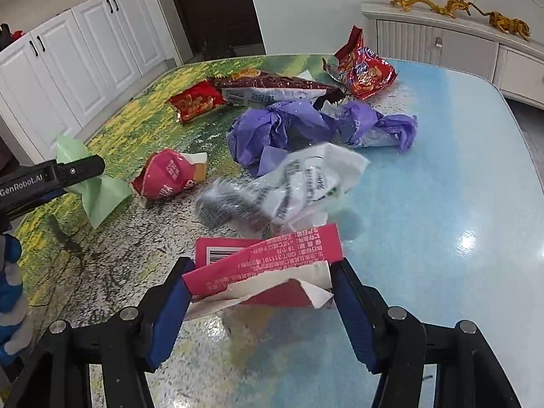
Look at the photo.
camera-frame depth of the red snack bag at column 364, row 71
It's roughly 24.9 cm from the lens.
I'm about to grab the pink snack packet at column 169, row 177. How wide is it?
Around 3.7 cm across.
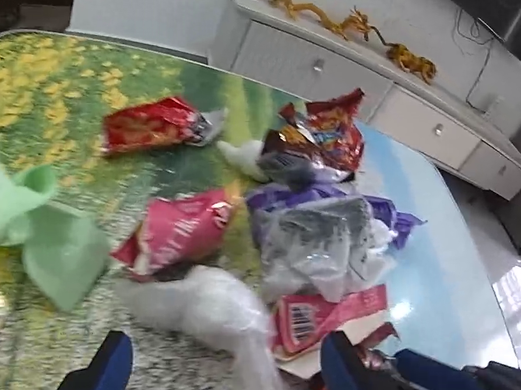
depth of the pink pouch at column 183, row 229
It's roughly 16.9 cm from the lens.
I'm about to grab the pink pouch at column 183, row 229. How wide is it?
Around 3.4 cm across.
